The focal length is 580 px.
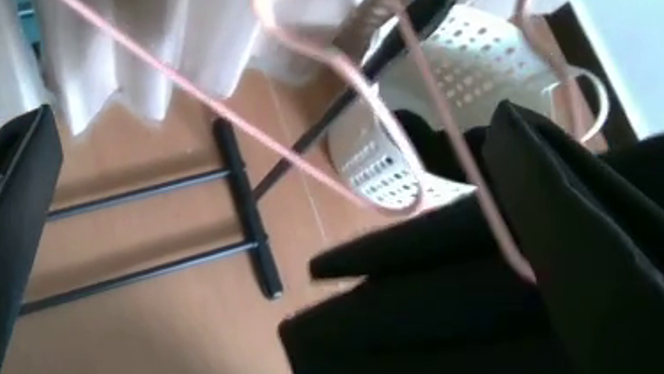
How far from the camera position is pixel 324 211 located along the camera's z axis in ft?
4.28

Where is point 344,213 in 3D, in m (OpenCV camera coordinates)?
(0.023, 0.057, 1.320)

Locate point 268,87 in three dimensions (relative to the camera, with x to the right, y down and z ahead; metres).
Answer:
(-0.151, -0.234, 1.342)

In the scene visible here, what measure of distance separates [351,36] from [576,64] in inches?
29.39

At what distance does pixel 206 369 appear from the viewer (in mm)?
1132

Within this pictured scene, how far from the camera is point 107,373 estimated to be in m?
1.07

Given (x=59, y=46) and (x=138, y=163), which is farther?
(x=138, y=163)

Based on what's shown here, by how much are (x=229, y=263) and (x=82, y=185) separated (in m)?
0.35

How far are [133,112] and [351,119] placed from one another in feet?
1.54

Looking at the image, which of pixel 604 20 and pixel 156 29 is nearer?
pixel 156 29

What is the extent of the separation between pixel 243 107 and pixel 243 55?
0.24m

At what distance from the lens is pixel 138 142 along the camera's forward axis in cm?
120.2

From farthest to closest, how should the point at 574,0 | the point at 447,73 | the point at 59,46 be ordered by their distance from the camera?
the point at 574,0 → the point at 447,73 → the point at 59,46

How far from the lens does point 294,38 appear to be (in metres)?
1.12

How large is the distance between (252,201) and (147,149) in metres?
0.25

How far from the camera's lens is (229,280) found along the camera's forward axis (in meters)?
1.19

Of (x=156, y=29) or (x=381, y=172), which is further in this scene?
(x=381, y=172)

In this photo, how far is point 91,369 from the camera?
3.469 ft

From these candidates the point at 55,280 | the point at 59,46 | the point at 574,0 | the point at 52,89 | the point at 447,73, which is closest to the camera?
the point at 59,46

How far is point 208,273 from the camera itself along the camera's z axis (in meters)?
1.18

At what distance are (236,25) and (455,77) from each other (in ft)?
1.89

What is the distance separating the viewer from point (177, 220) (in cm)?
118.4

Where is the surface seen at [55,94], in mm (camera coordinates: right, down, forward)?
(-480, -160, 939)
